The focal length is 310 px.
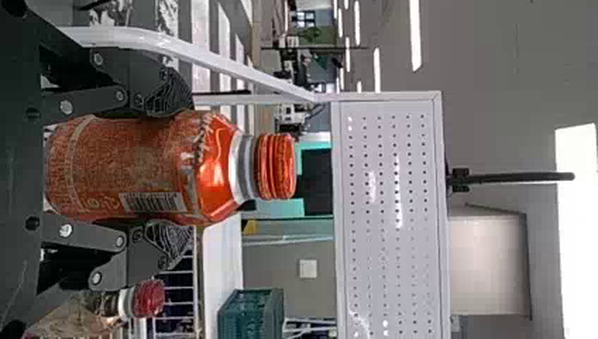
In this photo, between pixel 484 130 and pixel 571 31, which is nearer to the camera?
pixel 571 31

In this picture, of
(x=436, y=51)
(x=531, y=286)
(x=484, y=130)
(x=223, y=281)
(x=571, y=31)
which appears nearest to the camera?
(x=223, y=281)

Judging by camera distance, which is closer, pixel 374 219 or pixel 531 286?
pixel 374 219

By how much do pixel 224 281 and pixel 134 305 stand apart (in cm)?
118.5

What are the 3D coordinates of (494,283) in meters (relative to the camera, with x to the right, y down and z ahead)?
(1.331, 0.783, 2.063)

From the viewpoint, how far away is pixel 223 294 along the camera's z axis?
1396 mm

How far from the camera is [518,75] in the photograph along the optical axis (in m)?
2.22

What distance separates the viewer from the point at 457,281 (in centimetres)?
208.4

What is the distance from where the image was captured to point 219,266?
4.444 ft

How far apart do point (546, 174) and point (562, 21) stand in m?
1.18

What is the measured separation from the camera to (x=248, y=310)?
1329 mm

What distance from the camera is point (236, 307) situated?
1354 millimetres

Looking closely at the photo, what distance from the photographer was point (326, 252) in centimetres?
213.2

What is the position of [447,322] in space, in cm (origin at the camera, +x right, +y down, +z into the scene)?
(25.4, 26.4, 51.7)

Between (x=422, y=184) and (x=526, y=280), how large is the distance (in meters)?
2.15

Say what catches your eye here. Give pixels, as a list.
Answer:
- orange bottle [215,173]

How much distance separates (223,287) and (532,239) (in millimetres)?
1994

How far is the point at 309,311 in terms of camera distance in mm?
2140
